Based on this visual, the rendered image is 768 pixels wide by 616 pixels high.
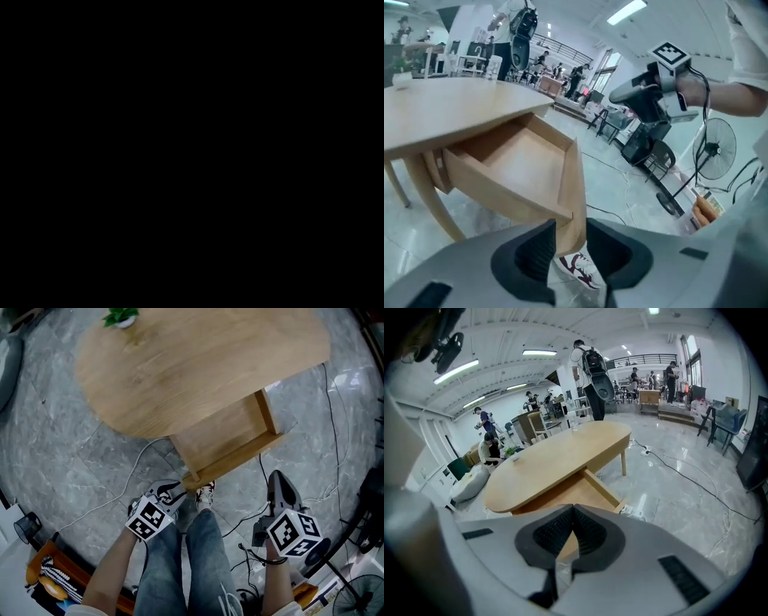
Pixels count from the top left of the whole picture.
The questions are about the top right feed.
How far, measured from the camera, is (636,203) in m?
1.034

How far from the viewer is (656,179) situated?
197.4cm

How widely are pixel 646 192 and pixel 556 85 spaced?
329.3 centimetres

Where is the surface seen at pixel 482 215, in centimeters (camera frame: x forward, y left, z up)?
(34.1, 40.3, -25.6)

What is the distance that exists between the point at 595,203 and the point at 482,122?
782mm

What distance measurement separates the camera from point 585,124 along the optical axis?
3.115m

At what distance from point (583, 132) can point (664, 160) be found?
5.405 ft

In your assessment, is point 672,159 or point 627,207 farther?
point 672,159

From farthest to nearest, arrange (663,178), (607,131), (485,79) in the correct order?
(607,131) > (663,178) > (485,79)

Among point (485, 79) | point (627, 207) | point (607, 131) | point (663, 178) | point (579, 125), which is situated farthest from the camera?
point (607, 131)

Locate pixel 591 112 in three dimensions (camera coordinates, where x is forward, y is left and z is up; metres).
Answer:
(3.324, -0.463, 1.277)

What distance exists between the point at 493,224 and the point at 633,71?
4744 millimetres

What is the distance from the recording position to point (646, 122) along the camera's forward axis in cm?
23.3

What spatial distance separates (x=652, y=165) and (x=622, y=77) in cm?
336.7

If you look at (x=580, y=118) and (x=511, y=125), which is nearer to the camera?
(x=511, y=125)

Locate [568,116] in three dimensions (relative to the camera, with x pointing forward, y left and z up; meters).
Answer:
(2.896, 0.199, 0.990)

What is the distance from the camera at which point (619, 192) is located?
41.04 inches

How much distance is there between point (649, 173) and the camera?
7.031 feet

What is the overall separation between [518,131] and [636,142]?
2.269m

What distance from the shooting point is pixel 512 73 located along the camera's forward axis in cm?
279.6

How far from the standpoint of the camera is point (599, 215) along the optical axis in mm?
673

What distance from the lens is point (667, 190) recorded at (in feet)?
5.722
